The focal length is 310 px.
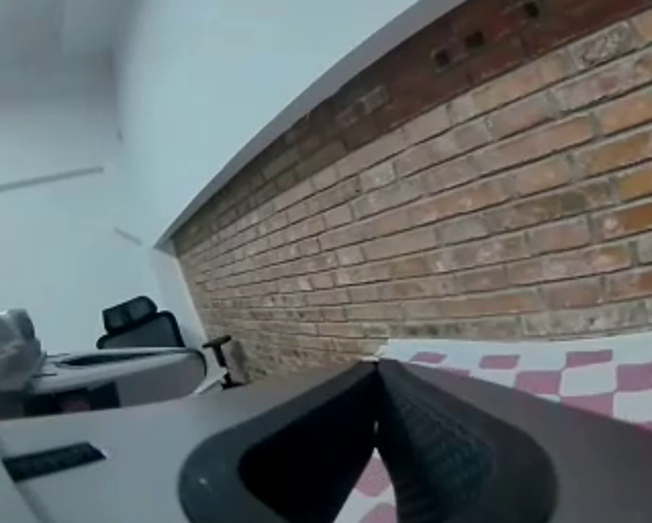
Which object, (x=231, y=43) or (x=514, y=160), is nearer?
(x=514, y=160)

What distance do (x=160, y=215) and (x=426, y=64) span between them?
176.6 cm

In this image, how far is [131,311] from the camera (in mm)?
1894

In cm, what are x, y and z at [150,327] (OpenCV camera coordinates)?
(-112.3, 43.8, 192.3)

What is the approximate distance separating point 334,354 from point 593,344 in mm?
836

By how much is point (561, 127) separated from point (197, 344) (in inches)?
101.60

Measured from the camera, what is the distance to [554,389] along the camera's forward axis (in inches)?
15.99

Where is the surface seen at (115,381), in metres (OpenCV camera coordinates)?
(-0.118, 0.068, 0.160)

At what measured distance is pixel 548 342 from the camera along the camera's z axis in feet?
1.715

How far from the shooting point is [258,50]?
694 millimetres

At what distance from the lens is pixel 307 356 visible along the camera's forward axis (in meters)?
1.272

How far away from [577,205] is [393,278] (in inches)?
18.49

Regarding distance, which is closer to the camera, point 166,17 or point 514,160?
point 514,160

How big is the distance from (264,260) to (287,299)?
180 mm

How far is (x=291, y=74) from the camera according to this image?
634 millimetres

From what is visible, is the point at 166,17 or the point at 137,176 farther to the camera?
the point at 137,176

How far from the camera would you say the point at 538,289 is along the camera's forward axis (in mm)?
514

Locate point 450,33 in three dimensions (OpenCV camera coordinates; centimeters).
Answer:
(22.7, -43.8, 46.2)

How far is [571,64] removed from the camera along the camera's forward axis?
1.105 ft

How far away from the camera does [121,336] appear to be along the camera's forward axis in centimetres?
177.7

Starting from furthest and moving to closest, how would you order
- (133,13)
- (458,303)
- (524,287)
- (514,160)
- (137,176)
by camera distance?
1. (137,176)
2. (133,13)
3. (458,303)
4. (524,287)
5. (514,160)

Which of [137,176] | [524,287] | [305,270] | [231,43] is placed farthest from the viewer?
[137,176]

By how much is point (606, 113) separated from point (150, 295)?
2731mm
